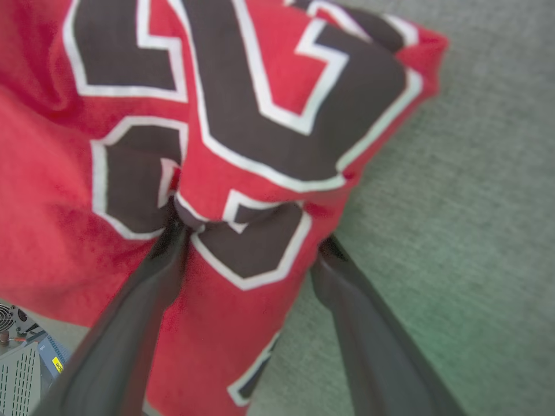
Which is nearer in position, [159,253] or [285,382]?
[159,253]

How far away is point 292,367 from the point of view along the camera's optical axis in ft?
0.346

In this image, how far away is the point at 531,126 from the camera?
0.251 ft

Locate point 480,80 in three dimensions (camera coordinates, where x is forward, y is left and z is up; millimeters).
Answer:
(77, -52, 33)

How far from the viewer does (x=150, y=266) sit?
76 mm

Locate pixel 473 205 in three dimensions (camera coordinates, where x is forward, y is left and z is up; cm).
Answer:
(8.2, -5.3, 0.1)

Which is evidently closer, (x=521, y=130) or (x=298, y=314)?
(x=521, y=130)

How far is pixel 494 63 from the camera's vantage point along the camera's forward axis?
0.076 meters

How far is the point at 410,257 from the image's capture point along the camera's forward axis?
8.8cm

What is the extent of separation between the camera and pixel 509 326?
0.085m

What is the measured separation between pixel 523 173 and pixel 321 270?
58mm

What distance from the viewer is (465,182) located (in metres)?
0.082

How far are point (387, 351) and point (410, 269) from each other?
0.032 m

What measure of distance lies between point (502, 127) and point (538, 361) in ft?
0.219

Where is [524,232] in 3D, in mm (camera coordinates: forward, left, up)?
(81, -65, -7)

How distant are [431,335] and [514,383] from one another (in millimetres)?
26

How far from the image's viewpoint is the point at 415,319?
3.58 inches

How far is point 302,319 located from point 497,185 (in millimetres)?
70

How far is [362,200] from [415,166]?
0.055 feet

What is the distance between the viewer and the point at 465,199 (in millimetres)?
82

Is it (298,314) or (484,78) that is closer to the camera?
(484,78)
